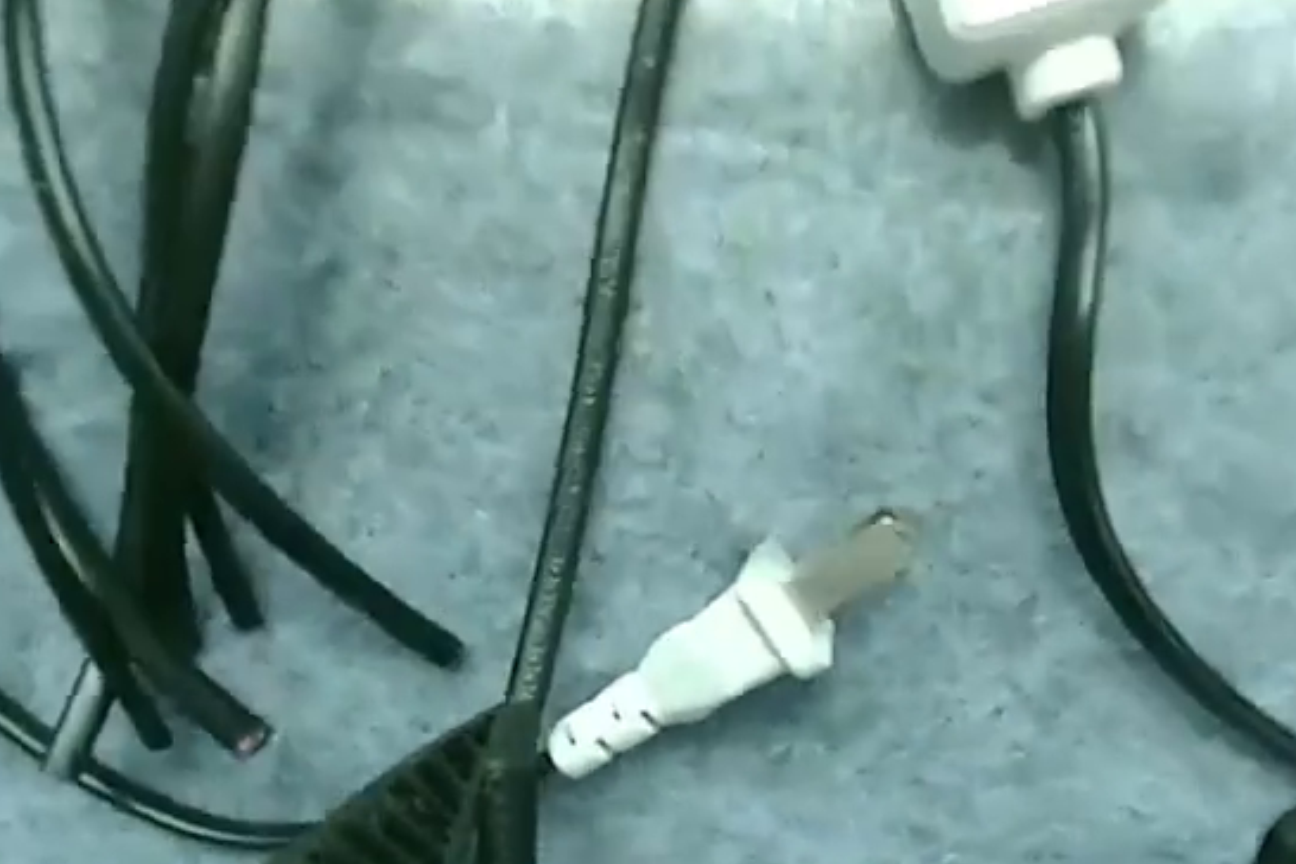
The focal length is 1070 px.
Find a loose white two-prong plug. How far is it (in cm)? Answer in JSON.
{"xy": [722, 651], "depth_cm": 13.6}
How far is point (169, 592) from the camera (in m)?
0.146
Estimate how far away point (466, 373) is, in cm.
14.4
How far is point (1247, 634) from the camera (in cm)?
13.5
